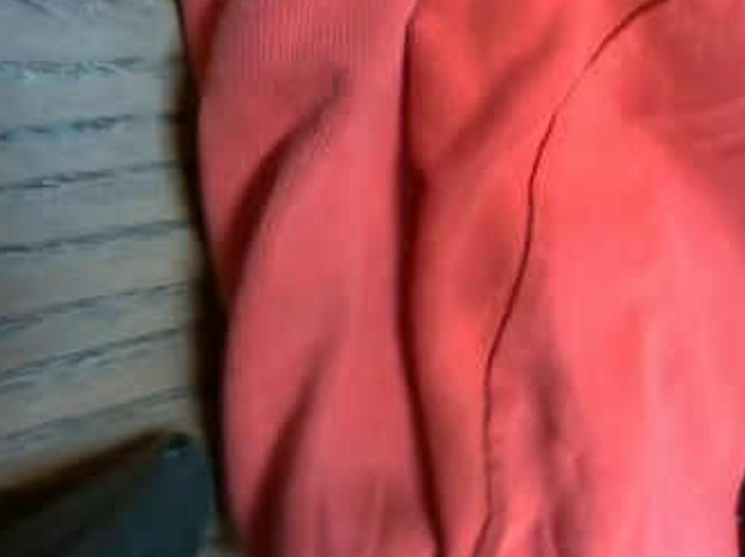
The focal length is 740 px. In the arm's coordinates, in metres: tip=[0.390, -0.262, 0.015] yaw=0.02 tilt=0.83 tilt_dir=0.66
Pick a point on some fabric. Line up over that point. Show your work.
Fabric: at (660, 215)
Spot straight below the gripper: (380, 438)
Gap right in the image ≈ 0.065 m
Gap up in the image ≈ 0.035 m
Image right, in the arm's axes = (cos(yaw), sin(yaw)) = (cos(0.02), sin(0.02)) = (1.000, 0.020)
Image up, in the arm's axes = (-sin(yaw), cos(yaw)) = (-0.020, 1.000)
Move = gap right * image right + gap up * image up = 0.065 * (1.000, 0.020) + 0.035 * (-0.020, 1.000) = (0.064, 0.036) m
New position = tip + move = (0.390, -0.262) + (0.064, 0.036) = (0.454, -0.226) m
Length of the move = sqrt(0.064^2 + 0.036^2) = 0.073 m
Lined up before the move (within 0.02 m)? 0.073 >= 0.02, so no
